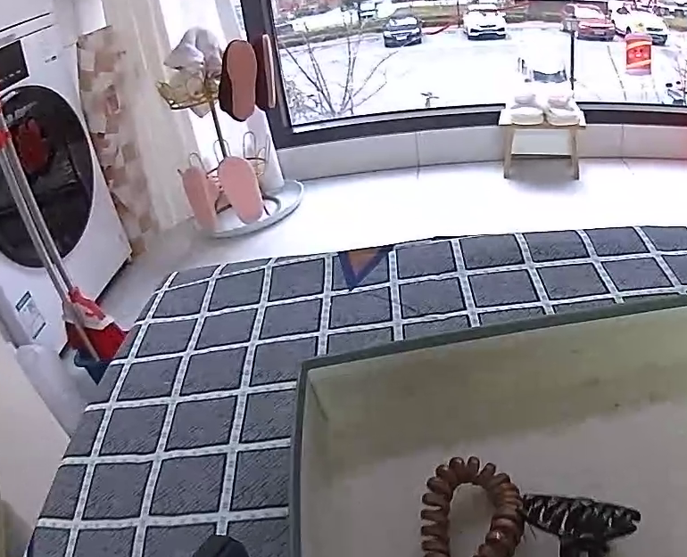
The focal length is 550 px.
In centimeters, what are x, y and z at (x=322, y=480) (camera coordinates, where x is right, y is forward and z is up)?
(-1.1, 21.8, -8.3)

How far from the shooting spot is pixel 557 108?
164.7 cm

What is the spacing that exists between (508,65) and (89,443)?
6.125 ft

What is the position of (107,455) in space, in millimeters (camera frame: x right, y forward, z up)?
(-131, 267, -87)

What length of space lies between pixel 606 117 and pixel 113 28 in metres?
1.672

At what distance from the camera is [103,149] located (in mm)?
1621

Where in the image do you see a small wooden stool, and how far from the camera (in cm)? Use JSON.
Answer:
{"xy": [543, 119], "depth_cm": 163.0}

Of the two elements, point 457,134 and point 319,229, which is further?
point 457,134

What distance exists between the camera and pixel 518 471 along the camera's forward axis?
7.96 inches

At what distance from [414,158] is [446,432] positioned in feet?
5.891

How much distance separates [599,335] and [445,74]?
1802mm

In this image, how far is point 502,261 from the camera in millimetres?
335

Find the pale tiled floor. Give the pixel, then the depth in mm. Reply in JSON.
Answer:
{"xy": [435, 203], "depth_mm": 1680}

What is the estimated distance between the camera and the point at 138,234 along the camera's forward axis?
1.814 meters

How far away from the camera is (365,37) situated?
71.94 inches

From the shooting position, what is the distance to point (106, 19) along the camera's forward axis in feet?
5.202

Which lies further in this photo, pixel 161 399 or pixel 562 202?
pixel 562 202

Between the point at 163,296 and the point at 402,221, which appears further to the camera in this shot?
the point at 402,221

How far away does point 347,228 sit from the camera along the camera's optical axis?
1.641 meters
